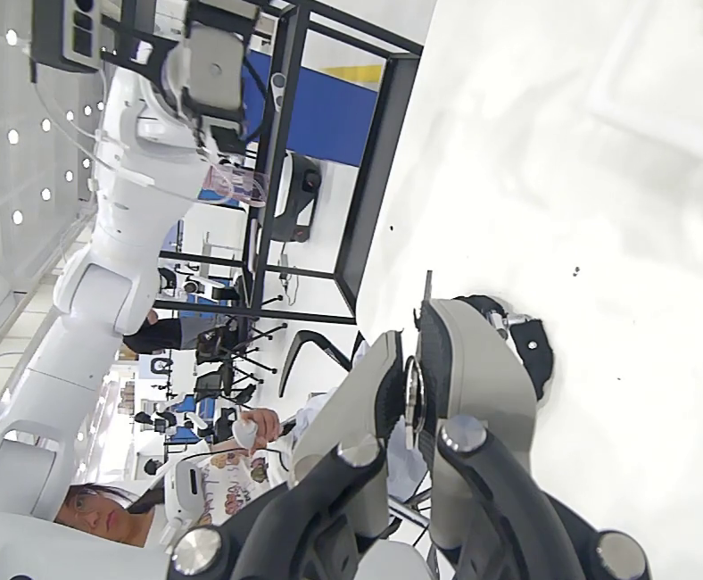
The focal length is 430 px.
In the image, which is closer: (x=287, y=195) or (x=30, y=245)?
(x=287, y=195)

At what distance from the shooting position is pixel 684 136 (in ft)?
0.839

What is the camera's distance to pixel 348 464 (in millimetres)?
83

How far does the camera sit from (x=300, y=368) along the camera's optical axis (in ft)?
12.038

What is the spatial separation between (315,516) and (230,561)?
0.052ft

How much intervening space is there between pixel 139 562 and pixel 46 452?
19.0 centimetres

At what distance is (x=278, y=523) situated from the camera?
0.072 meters

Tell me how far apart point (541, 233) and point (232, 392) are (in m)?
5.117

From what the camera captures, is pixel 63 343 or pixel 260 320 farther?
pixel 260 320

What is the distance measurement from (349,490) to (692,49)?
1.170ft

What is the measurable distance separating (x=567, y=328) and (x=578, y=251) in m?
0.073

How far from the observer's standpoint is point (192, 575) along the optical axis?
2.72 inches

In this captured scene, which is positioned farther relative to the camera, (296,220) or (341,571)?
(296,220)

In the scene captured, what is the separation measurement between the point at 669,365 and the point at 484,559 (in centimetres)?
29.3

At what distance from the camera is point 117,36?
0.385m

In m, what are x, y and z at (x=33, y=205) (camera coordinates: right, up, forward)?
(-3.767, 0.975, 5.653)

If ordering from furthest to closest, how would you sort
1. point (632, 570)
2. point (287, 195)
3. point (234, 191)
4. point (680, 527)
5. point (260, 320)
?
point (260, 320) > point (287, 195) > point (234, 191) > point (680, 527) > point (632, 570)

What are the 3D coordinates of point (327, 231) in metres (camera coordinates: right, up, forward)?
(-0.189, 0.415, 3.303)

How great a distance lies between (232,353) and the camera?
189.05 inches

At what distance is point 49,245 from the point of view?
234.68 inches

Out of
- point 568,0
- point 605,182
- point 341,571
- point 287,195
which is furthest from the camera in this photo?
point 287,195

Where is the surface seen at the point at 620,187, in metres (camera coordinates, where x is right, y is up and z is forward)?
(0.225, 0.089, 0.338)

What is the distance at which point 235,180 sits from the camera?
1242mm
